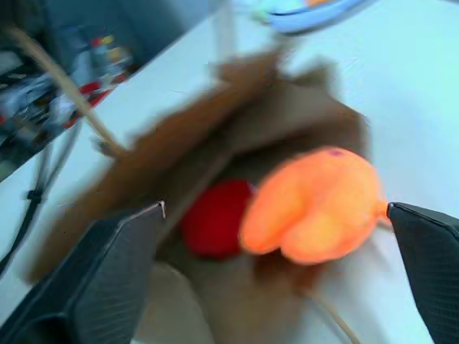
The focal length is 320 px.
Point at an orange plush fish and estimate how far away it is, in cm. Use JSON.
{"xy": [313, 206], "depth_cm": 18.7}
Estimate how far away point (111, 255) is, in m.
0.067
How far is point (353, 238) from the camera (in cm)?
17.4
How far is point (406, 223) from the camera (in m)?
0.093
